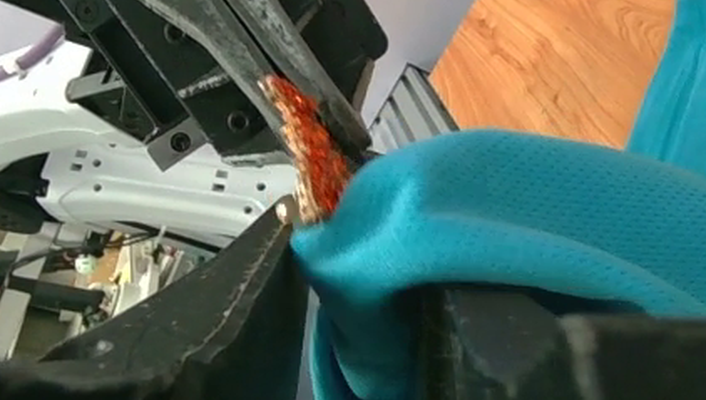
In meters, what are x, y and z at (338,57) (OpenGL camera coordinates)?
(-0.004, 0.041, -0.206)

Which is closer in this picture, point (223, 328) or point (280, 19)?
point (223, 328)

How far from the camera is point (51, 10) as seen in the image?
0.952ft

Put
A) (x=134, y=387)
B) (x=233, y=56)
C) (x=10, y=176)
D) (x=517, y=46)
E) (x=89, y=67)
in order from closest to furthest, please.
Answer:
(x=134, y=387) → (x=233, y=56) → (x=89, y=67) → (x=10, y=176) → (x=517, y=46)

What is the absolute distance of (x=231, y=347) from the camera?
0.272 feet

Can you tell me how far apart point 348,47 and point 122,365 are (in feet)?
0.494

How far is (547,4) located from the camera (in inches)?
23.69

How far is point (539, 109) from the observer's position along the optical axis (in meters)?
0.567

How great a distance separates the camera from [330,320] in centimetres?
13.0

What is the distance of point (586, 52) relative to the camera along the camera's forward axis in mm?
534

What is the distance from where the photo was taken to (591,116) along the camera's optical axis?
1.668 ft

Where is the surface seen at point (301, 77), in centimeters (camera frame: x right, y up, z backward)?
(-1.0, 2.5, -14.2)

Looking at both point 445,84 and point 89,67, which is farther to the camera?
point 445,84

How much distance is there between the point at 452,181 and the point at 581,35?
473 mm

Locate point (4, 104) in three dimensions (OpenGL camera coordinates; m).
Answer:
(-0.197, 0.055, -0.411)

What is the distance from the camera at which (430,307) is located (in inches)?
3.85

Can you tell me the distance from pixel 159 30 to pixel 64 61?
0.219m

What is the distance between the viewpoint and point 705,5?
1.400 ft

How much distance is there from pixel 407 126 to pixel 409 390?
64.7 cm

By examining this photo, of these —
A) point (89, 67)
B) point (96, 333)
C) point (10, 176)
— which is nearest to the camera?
point (96, 333)

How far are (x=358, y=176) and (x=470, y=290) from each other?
0.042 m

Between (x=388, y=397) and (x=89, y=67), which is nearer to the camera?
(x=388, y=397)

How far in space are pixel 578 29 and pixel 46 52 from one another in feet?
1.265
